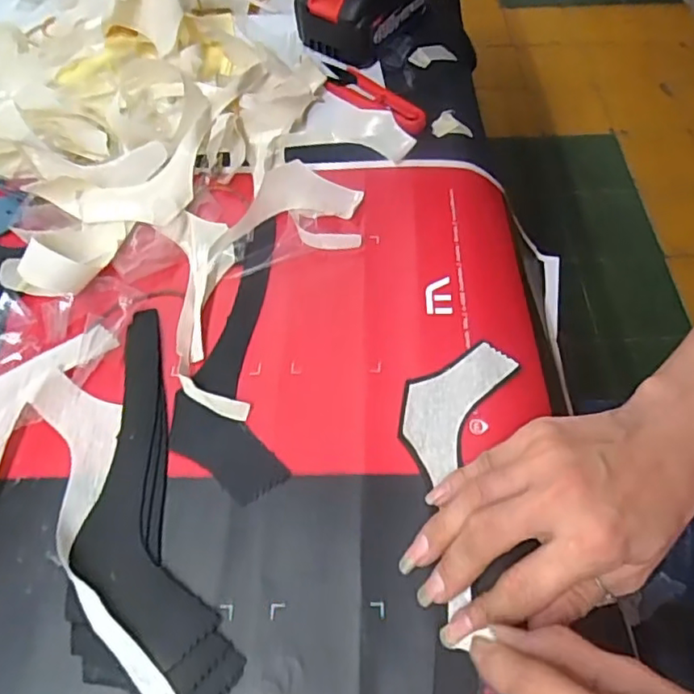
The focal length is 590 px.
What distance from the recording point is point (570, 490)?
26.8cm

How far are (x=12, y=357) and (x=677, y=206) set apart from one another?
151.5 centimetres

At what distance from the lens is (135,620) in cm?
29.6

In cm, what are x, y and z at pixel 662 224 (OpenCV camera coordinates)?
(80.5, -31.4, 143.8)

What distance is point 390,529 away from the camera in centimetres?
31.5

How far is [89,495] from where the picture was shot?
12.85 inches

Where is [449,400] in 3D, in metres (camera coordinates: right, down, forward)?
(0.059, 0.028, 0.341)

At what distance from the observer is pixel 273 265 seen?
389 millimetres

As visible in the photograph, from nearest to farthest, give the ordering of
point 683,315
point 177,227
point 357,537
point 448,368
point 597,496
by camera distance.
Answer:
point 597,496 < point 357,537 < point 448,368 < point 177,227 < point 683,315

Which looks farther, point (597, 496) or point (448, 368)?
point (448, 368)

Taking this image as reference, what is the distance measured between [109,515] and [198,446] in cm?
5.2

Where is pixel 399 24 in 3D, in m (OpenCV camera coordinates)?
(0.046, -0.284, 0.482)

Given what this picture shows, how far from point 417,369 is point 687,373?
144mm

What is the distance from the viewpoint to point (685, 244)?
4.775 feet

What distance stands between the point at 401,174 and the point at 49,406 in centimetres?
26.9

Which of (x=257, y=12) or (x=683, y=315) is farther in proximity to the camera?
(x=683, y=315)

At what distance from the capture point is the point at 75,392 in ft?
1.160

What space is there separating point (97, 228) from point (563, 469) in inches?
12.91

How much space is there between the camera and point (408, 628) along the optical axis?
0.295 meters

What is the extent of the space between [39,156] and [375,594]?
356mm

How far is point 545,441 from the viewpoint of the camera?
11.44 inches

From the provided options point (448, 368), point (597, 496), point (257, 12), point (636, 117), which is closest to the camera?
point (597, 496)

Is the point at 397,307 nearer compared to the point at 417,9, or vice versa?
the point at 397,307
